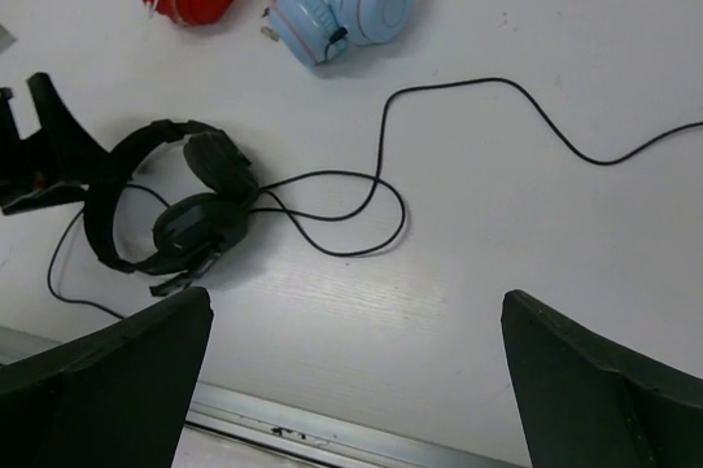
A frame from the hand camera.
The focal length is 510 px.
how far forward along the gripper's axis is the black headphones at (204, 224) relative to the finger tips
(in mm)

221 millimeters

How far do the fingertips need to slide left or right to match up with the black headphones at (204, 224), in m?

0.149 meters to the left

